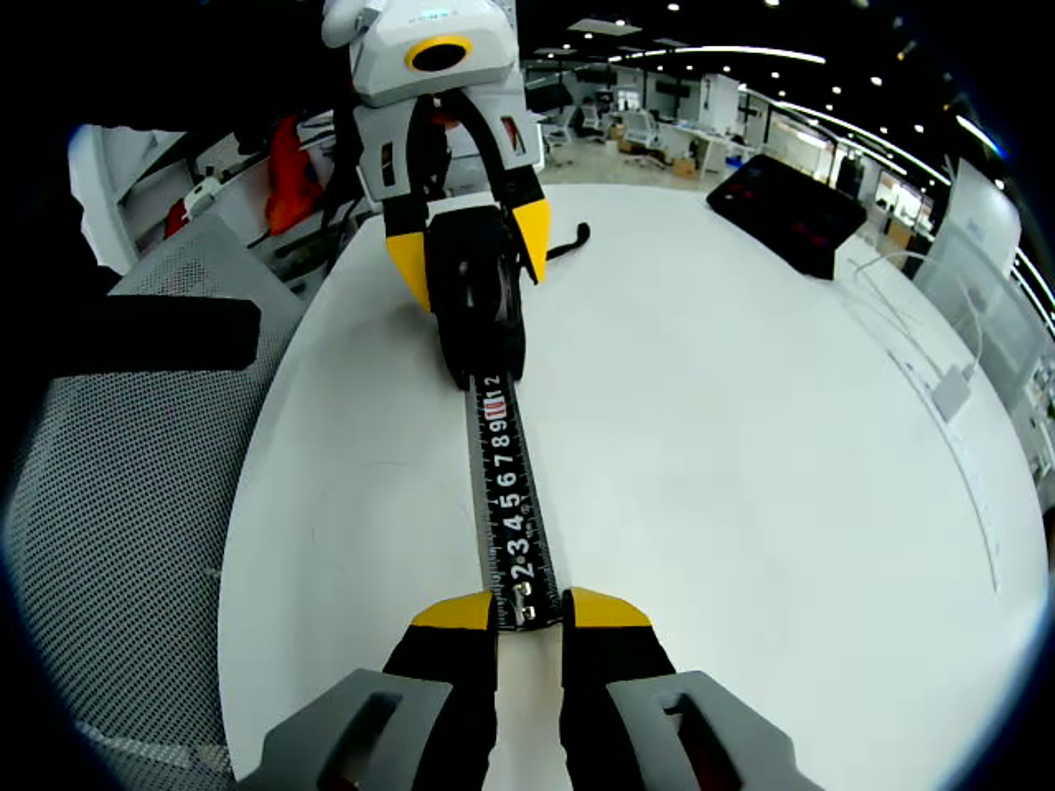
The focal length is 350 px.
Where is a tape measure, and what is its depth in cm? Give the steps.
Position in the image: (511, 528)
Edge pixels: (477, 509), (537, 496)
Span in the image = √((537 − 477)² + (509 − 496)²) = 61 px
Actual span ≈ 2.5 cm
Depth = focal length × actual span ÷ span in the image = 350 × 2.5 ÷ 61 = 14.3 cm
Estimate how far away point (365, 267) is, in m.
0.315
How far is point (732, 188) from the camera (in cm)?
38.3
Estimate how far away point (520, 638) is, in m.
0.116
